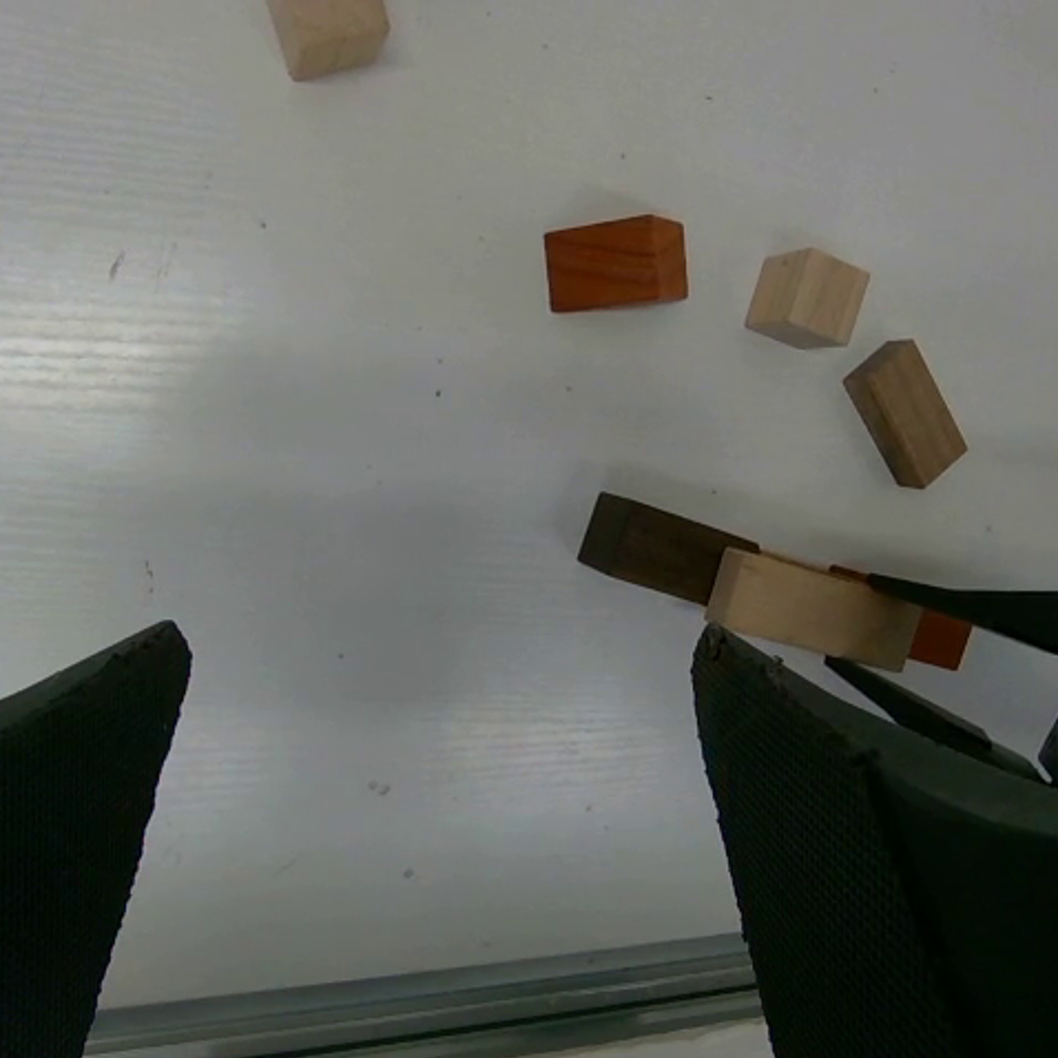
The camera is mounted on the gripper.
Question: Does a push to the left in the image carry the cube at (811, 293) away from or toward the brown block at (614, 264)?
Answer: Toward

Question: With a barrier placed midway between the brown block at (614, 264) and the cube at (811, 293), which side of it in the image, left or right, would the arm reach to grab the cube at (811, 293)?
Answer: Right

